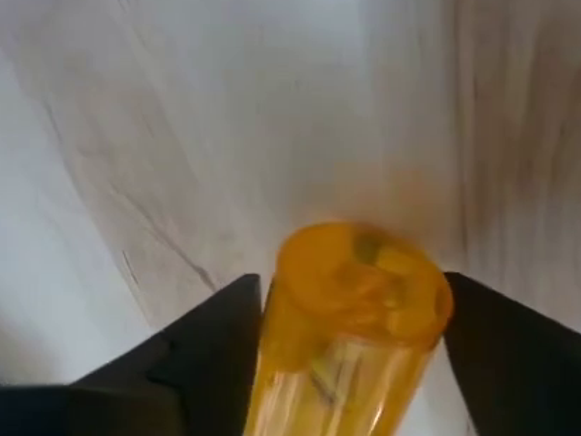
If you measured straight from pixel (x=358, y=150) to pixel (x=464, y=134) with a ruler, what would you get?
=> 0.023 metres
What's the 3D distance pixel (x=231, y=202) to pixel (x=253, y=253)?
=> 0.017 metres
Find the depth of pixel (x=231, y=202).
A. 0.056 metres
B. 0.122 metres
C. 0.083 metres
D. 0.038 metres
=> B. 0.122 metres
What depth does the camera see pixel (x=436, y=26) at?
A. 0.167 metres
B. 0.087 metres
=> B. 0.087 metres
